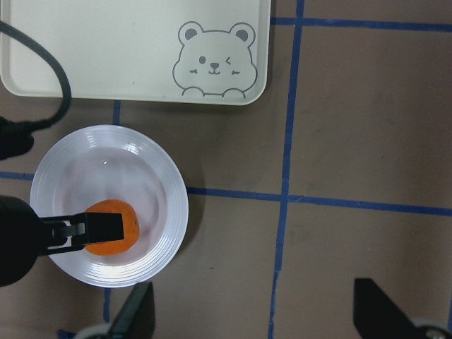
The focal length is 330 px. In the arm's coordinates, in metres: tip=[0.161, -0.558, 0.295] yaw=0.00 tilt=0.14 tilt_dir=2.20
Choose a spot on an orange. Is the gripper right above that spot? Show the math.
Orange: at (107, 206)
Spot straight below the gripper: (255, 210)
Error right in the image ≈ -0.189 m
Error up in the image ≈ 0.015 m
Image right, in the arm's axes = (cos(yaw), sin(yaw)) = (cos(0.00), sin(0.00)) = (1.000, 0.000)
Image up, in the arm's axes = (-sin(yaw), cos(yaw)) = (0.000, 1.000)
Move = error right × image right + error up × image up = -0.189 × (1.000, 0.000) + 0.015 × (0.000, 1.000) = (-0.189, 0.015) m
Target = tip + move = (0.161, -0.558) + (-0.189, 0.015) = (-0.028, -0.543) m
Distance to move = √((-0.189)² + 0.015²) = 0.190 m
Lined up (within 0.02 m)? 0.190 ≥ 0.02, so no
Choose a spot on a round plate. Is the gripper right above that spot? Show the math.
Round plate: at (101, 162)
Spot straight below the gripper: (255, 210)
Error right in the image ≈ -0.213 m
Error up in the image ≈ 0.073 m
Image right, in the arm's axes = (cos(yaw), sin(yaw)) = (cos(0.00), sin(0.00)) = (1.000, 0.000)
Image up, in the arm's axes = (-sin(yaw), cos(yaw)) = (0.000, 1.000)
Move = error right × image right + error up × image up = -0.213 × (1.000, 0.000) + 0.073 × (0.000, 1.000) = (-0.213, 0.073) m
Target = tip + move = (0.161, -0.558) + (-0.213, 0.073) = (-0.052, -0.485) m
Distance to move = √((-0.213)² + 0.073²) = 0.225 m
Lined up (within 0.02 m)? 0.225 ≥ 0.02, so no
